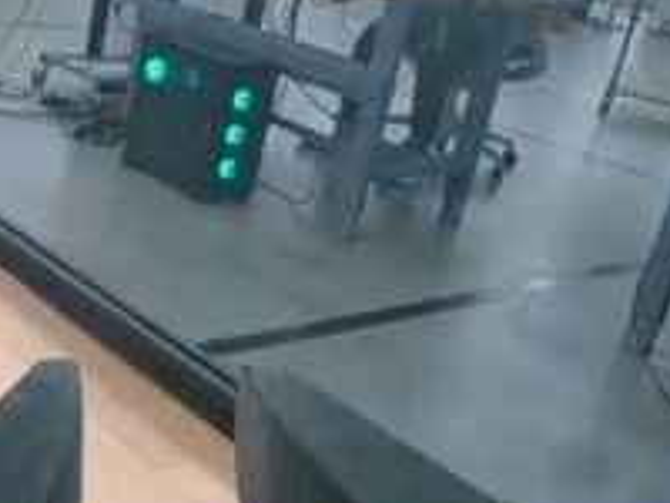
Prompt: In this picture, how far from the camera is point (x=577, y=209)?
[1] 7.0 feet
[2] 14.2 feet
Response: [2]

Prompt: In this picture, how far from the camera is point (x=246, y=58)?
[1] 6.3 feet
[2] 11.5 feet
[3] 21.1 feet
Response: [2]

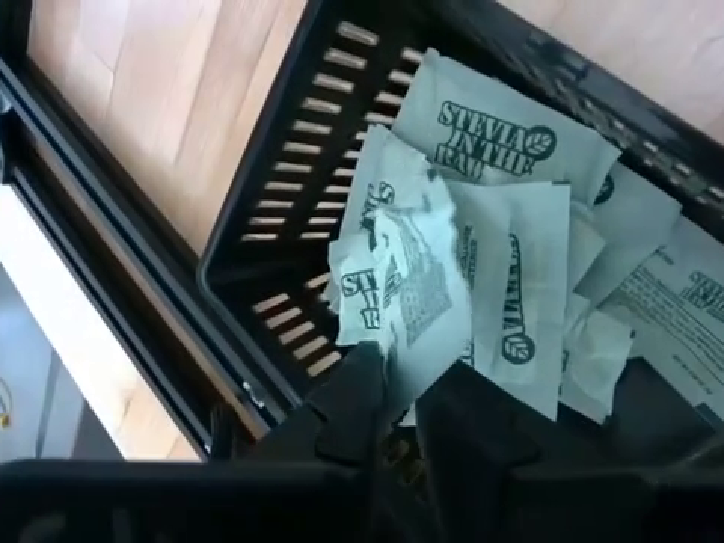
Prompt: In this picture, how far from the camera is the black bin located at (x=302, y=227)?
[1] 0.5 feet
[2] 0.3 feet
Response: [1]

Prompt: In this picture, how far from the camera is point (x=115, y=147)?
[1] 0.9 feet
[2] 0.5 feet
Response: [1]

